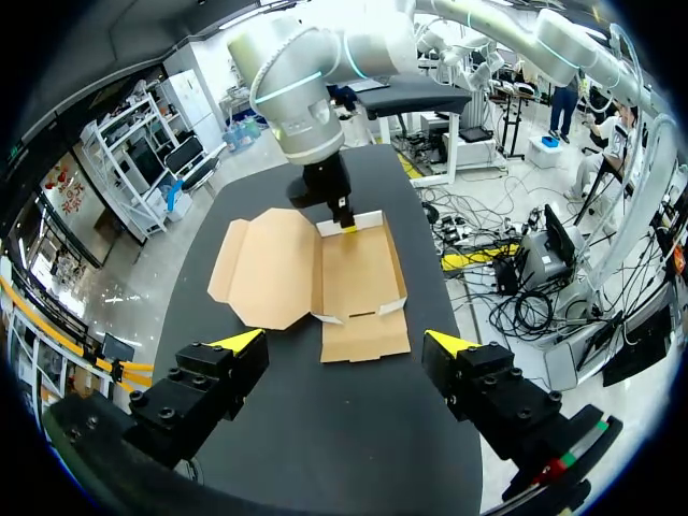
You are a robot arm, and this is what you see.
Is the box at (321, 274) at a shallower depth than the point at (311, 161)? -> no
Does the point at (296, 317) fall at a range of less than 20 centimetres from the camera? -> no
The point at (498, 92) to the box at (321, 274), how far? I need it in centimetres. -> 436.0 centimetres
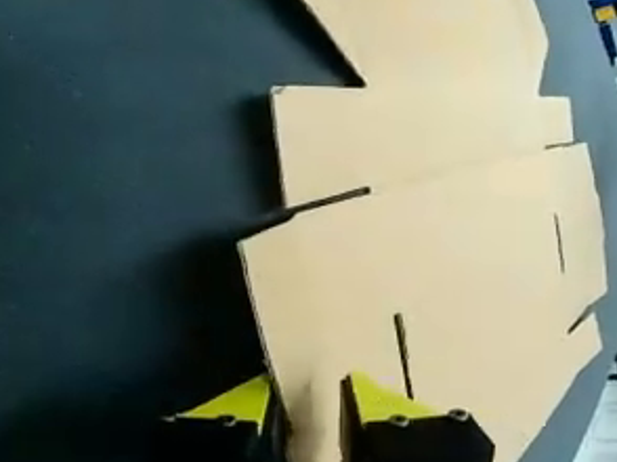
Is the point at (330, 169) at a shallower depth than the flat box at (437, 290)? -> yes
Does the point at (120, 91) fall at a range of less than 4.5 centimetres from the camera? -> no
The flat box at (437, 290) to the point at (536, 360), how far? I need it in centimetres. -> 12.3 centimetres
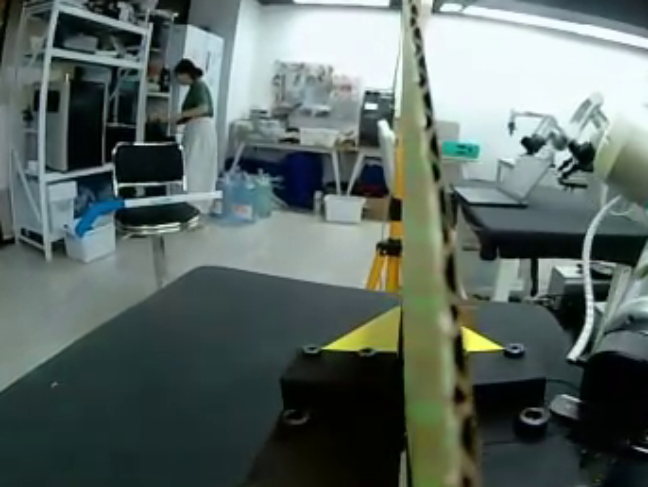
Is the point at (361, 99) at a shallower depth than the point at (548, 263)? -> no
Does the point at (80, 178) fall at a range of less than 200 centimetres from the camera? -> no
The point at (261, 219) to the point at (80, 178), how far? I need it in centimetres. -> 187.5 centimetres
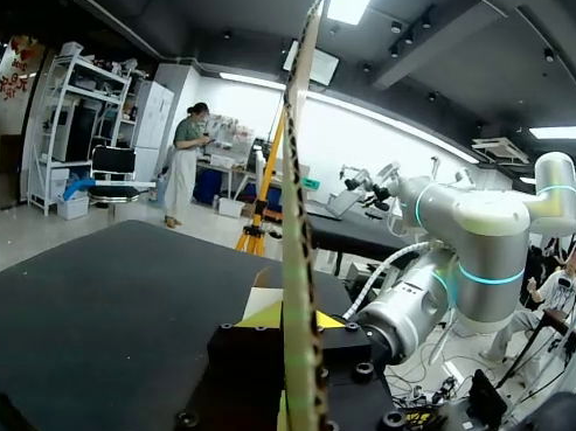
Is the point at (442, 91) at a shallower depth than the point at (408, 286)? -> no
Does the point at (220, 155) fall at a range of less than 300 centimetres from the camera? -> no
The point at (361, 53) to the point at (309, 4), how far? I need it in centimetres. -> 141.6 centimetres
